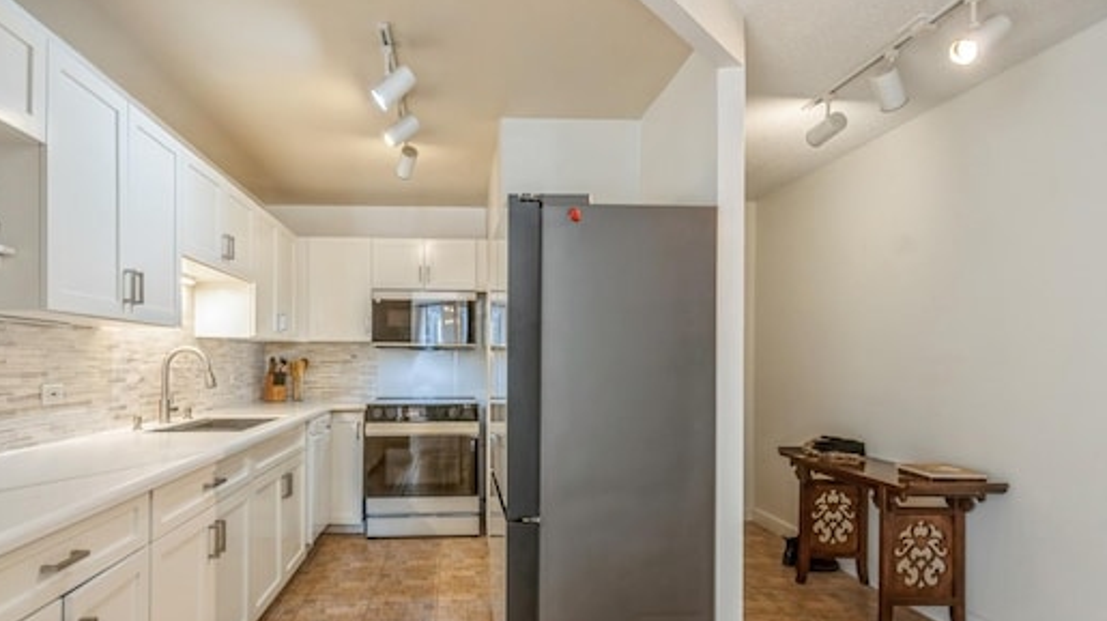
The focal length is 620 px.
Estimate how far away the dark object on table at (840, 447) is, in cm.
337.1
